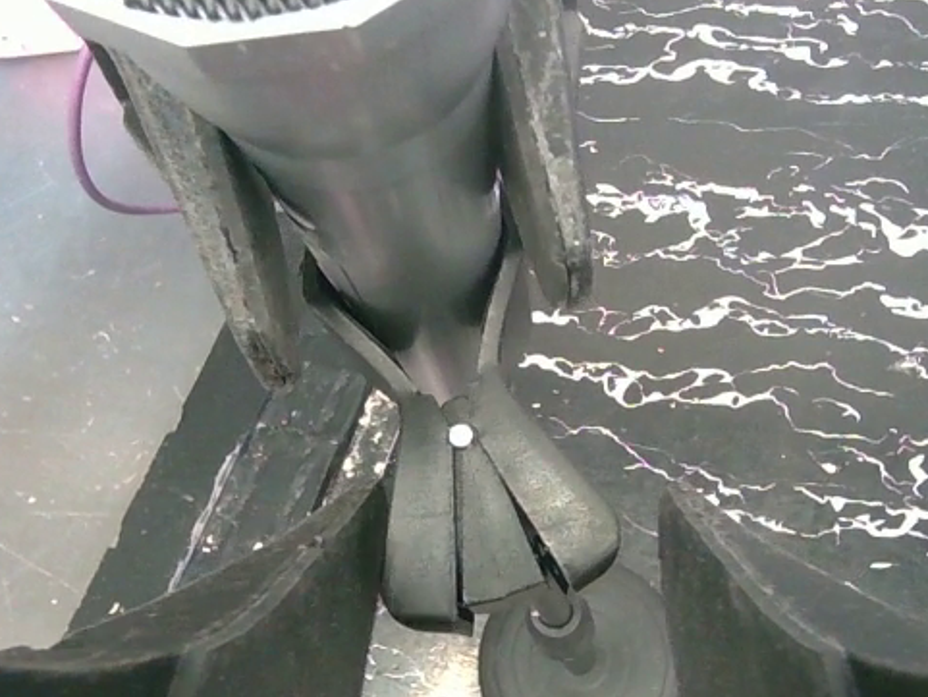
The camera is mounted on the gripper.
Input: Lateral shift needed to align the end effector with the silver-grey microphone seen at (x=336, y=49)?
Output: left 0.6 in
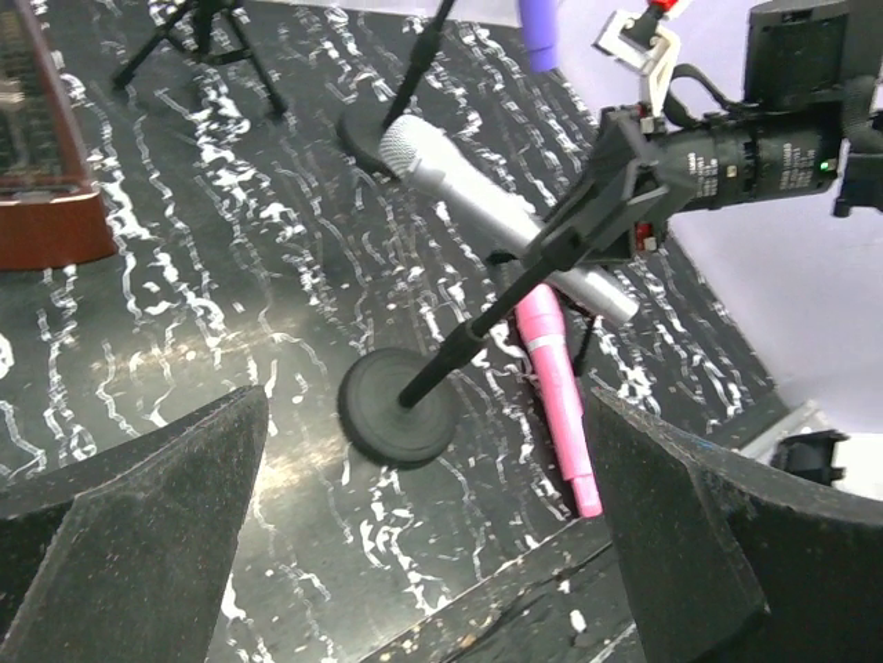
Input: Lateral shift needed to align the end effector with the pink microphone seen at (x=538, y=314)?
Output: right 4.4 in
